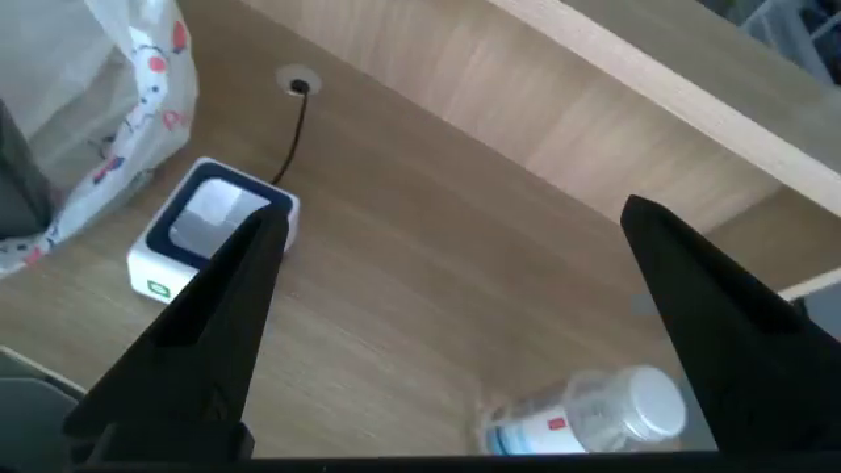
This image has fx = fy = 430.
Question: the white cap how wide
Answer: roughly 0.031 m

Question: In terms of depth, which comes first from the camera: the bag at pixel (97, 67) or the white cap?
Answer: the white cap

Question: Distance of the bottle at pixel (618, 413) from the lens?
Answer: roughly 0.239 m

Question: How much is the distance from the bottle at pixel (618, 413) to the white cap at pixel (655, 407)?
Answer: roughly 0.019 m

